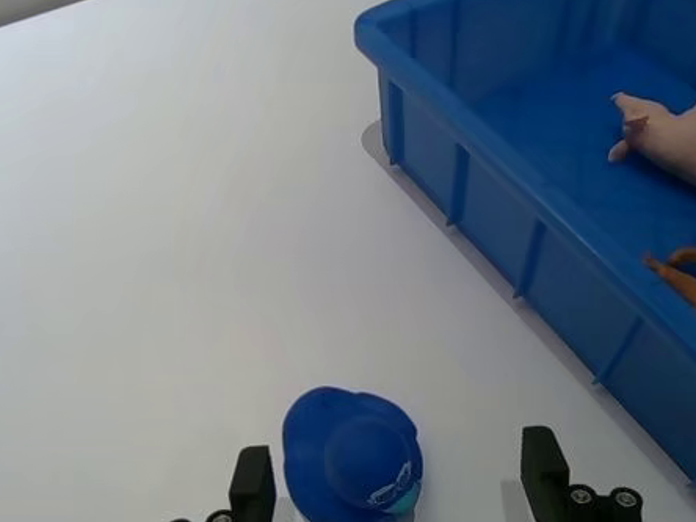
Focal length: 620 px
Q1. Compute the depth of the blue doll at pixel 351,460 in camera coordinates.
A1. That's 182 mm.

Q2. Find the real distance, not the image one, between the blue doll at pixel 351,460 and pixel 143,381.
A2. I get 104 mm.

Q3. How far away from the viewer does pixel 239,188 sit?
A3. Estimated at 303 mm.

Q4. I need to know: is pixel 212,91 nearer the camera than pixel 22,389 is? Yes or no?
A4. no

